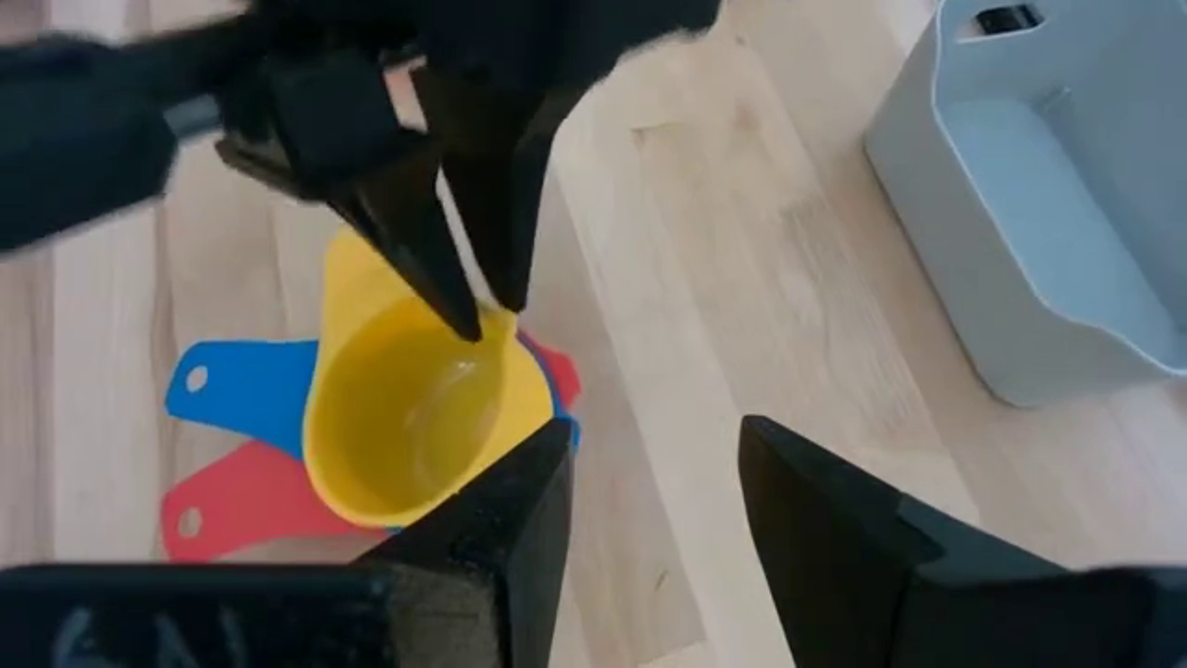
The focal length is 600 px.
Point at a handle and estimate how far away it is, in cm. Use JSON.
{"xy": [249, 503], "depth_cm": 19.7}
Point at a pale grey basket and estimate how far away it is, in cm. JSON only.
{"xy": [1028, 136], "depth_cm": 35.7}
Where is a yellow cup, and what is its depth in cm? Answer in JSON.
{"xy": [427, 399], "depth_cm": 22.5}
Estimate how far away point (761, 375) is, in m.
0.29
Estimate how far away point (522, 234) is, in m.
0.17
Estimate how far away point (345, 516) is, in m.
0.18
